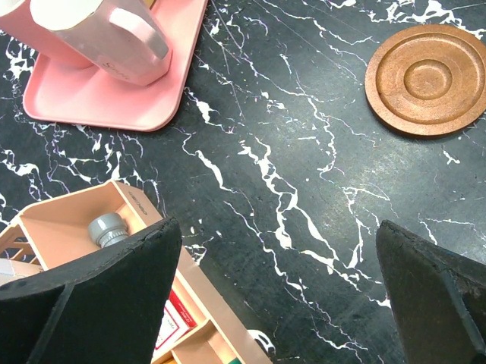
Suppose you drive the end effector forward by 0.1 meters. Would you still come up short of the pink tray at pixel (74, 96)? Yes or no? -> yes
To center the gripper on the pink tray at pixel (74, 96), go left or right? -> left
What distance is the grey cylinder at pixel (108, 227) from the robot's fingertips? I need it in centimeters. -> 23 centimeters
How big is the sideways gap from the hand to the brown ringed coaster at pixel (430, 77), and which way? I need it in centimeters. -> 13 centimeters right
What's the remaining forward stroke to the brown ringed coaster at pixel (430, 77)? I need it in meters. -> 0.18 meters
